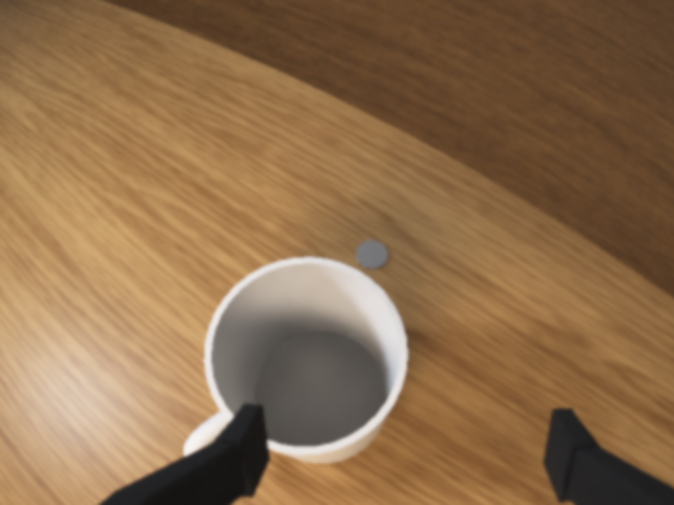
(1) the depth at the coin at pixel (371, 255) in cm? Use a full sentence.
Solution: In this image, the depth of the coin at pixel (371, 255) is roughly 34.2 centimetres.
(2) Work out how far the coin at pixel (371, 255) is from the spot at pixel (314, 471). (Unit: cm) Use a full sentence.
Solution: From the coin at pixel (371, 255) to the spot at pixel (314, 471) it is 15.7 centimetres.
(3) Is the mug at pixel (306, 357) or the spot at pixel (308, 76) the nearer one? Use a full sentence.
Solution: Of the mug at pixel (306, 357) and the spot at pixel (308, 76), nearest the camera position is the mug at pixel (306, 357).
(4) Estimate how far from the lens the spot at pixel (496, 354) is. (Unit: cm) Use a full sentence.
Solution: From the viewpoint of this photo, the spot at pixel (496, 354) is 30.6 centimetres away.
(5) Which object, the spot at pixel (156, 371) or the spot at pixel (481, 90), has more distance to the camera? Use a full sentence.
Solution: Of the spot at pixel (156, 371) and the spot at pixel (481, 90), the one with the larger depth is the spot at pixel (481, 90).
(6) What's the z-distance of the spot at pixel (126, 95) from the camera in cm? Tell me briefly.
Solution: The depth of the spot at pixel (126, 95) is 43.8 centimetres.
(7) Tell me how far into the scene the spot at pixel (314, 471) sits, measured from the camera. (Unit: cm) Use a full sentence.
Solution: Seen from the camera, the spot at pixel (314, 471) lies at a depth of 27.5 centimetres.
